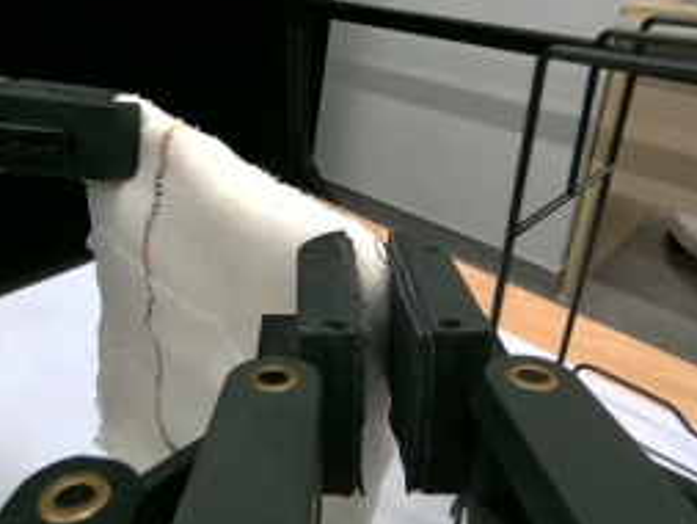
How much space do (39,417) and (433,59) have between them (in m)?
1.446

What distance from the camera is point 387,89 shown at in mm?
1745

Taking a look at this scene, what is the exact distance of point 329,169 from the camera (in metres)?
2.018

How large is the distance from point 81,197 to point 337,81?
841mm

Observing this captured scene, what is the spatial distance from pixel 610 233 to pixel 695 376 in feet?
4.458

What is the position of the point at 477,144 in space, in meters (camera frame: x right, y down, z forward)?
(0.344, -0.315, 1.616)

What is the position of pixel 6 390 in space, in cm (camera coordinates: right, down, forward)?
(-24.4, 9.1, 41.6)

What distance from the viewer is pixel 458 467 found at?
79 millimetres

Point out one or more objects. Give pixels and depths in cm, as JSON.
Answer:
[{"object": "fabric", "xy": [202, 271], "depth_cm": 15.6}]

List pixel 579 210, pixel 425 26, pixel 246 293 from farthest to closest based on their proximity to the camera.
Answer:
pixel 579 210, pixel 425 26, pixel 246 293

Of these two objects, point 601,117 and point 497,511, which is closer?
point 497,511

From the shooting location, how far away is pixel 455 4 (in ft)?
4.893

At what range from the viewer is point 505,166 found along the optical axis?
5.215 ft

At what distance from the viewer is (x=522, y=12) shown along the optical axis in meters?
1.394

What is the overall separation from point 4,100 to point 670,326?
166.6cm

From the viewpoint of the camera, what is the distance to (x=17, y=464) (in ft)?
1.194

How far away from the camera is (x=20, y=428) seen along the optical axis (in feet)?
1.273

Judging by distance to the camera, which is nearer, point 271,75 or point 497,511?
point 497,511
